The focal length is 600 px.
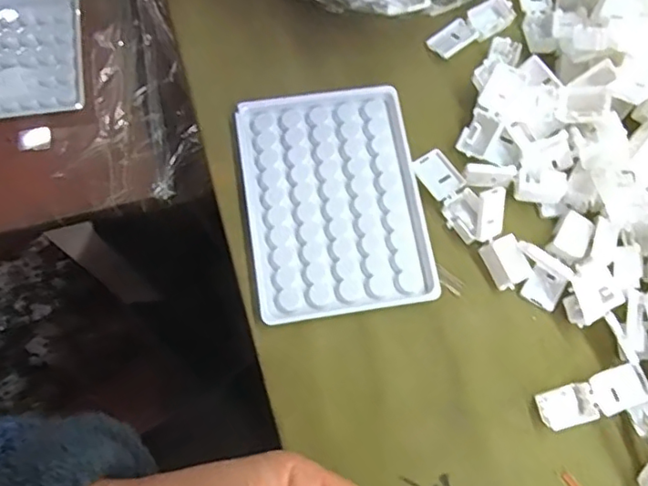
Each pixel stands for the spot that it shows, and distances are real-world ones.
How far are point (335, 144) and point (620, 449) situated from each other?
0.721 ft

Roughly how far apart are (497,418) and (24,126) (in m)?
0.335

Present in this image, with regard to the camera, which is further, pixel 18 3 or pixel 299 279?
pixel 18 3

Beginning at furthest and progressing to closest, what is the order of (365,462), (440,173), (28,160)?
(28,160) > (440,173) > (365,462)

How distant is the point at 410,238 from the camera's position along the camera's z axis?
324mm

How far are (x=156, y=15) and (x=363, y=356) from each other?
264 millimetres

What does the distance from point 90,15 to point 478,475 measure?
37.2cm

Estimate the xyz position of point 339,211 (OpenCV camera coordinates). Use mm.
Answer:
(9, -17, 330)

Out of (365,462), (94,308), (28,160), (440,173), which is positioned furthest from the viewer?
(94,308)

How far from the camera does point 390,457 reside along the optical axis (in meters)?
0.295

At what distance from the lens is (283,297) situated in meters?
0.315

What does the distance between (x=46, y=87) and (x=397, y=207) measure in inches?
9.38

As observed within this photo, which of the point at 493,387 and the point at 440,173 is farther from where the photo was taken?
the point at 440,173

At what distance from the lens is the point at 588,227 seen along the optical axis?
1.050 ft

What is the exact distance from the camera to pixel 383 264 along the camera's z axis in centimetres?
32.0

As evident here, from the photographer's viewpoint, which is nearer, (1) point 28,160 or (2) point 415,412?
(2) point 415,412

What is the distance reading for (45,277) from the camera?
995 millimetres

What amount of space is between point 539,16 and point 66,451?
35.1cm

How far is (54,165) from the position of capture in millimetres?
386

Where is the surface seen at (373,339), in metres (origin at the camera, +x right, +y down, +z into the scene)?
(0.026, 0.050, 0.309)

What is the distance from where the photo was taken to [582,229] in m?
0.320

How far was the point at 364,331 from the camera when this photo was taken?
1.016ft

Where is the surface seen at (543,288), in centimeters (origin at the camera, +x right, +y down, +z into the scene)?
(11.9, 2.5, 31.9)
